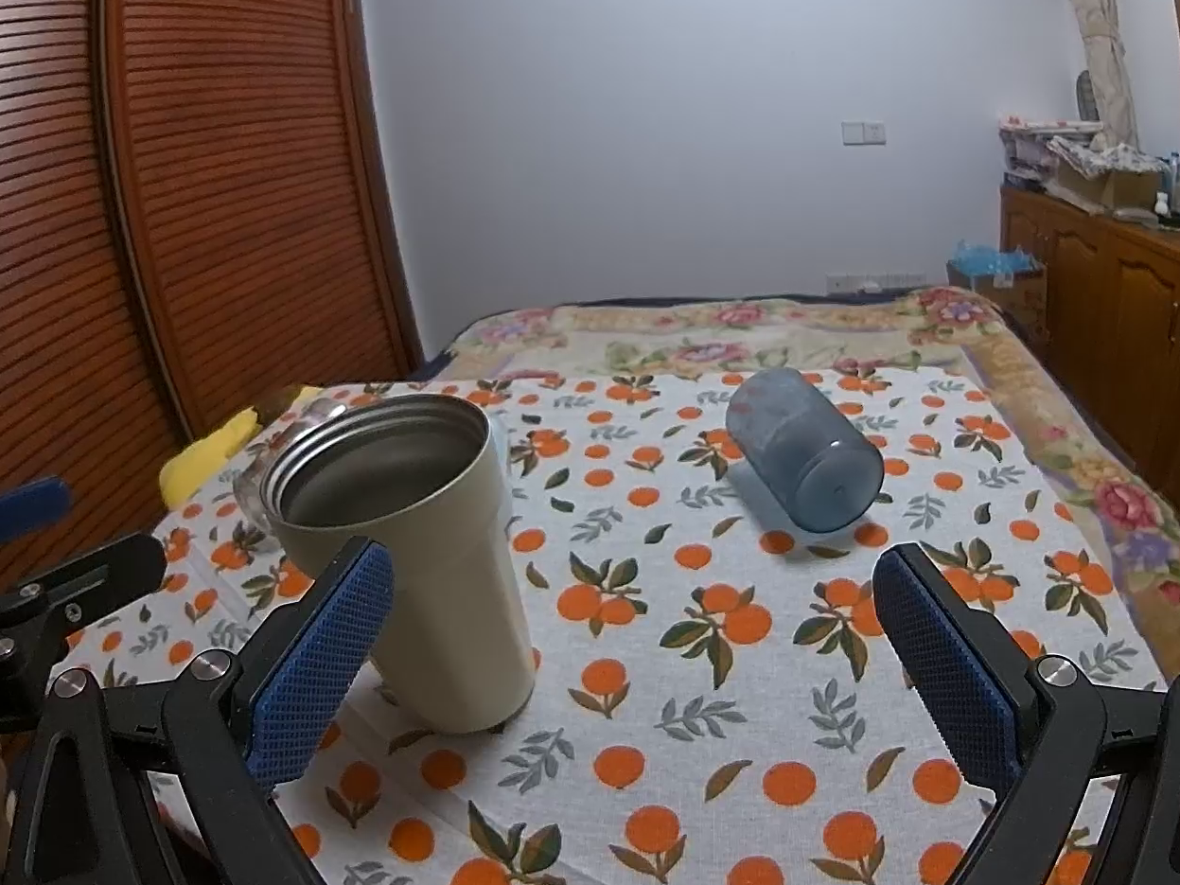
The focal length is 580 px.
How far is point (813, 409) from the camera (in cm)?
33.0
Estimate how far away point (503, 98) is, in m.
2.104
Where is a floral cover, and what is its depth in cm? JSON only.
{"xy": [743, 325], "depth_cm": 138.3}
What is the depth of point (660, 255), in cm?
229.0
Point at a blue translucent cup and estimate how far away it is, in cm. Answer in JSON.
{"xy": [804, 453], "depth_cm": 30.3}
